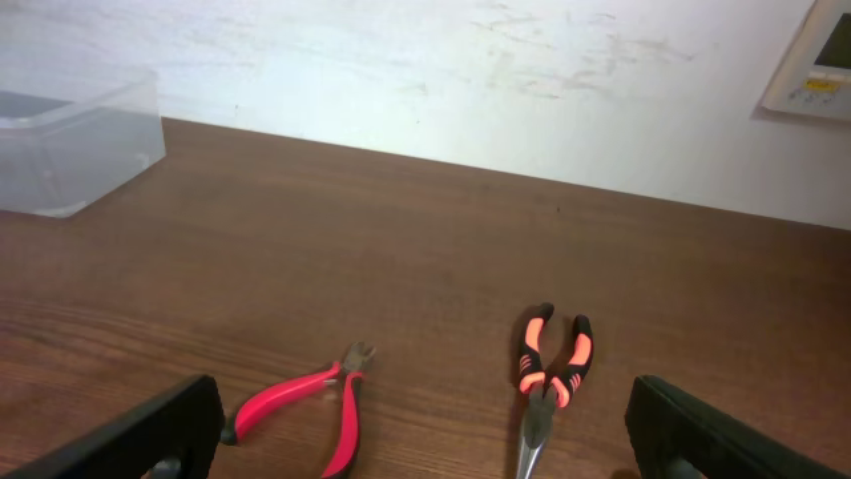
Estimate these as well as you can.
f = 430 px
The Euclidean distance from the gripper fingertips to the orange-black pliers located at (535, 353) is 24.1 cm.
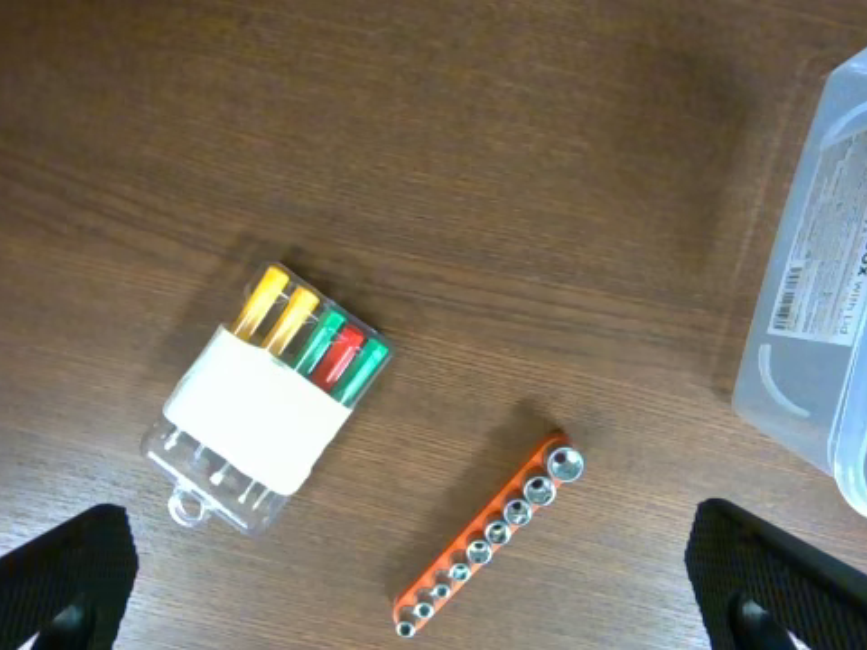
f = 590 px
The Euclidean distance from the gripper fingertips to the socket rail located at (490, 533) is 18.5 cm.
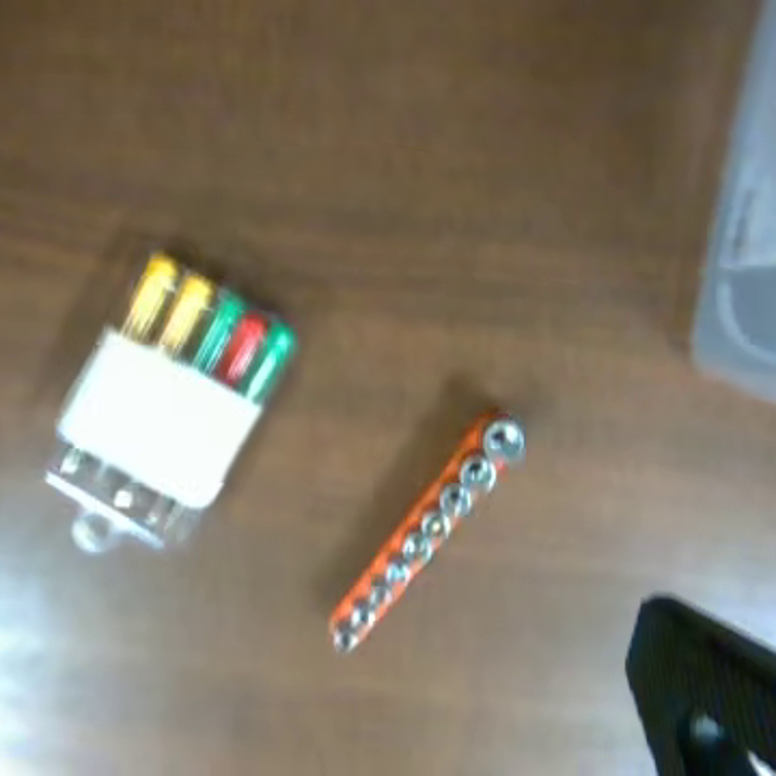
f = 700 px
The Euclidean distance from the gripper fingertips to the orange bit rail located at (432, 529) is 20.2 cm.
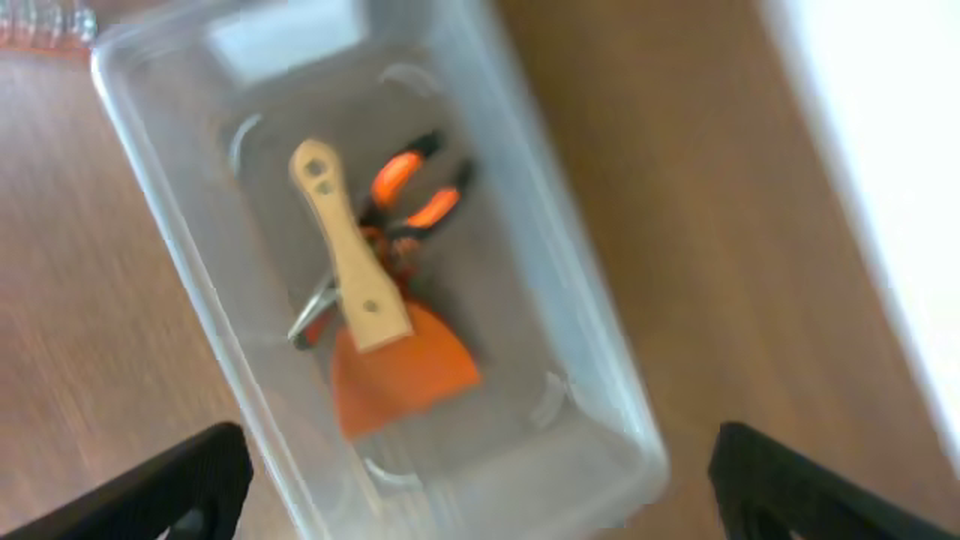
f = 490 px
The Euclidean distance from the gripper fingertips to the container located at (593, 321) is 29.4 cm.
